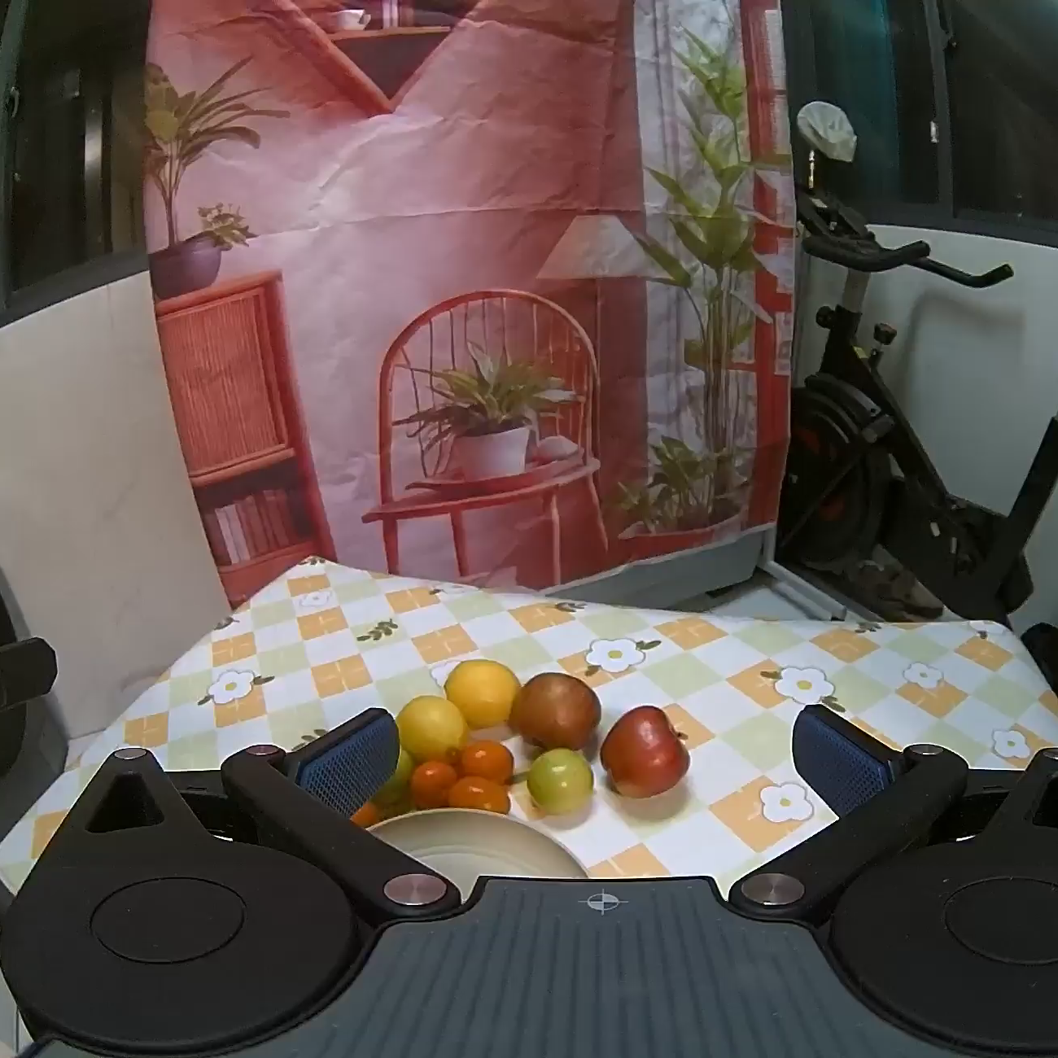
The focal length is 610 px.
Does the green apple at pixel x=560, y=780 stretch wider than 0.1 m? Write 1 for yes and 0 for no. 0
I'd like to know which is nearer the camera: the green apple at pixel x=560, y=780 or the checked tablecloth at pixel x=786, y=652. the green apple
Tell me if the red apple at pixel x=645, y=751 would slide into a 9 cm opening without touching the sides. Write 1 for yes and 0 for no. 1
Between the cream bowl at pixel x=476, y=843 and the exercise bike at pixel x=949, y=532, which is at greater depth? Farther: the exercise bike
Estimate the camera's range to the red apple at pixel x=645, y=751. 40.0 cm from the camera.
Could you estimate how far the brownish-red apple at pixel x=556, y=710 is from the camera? About 44.5 cm.
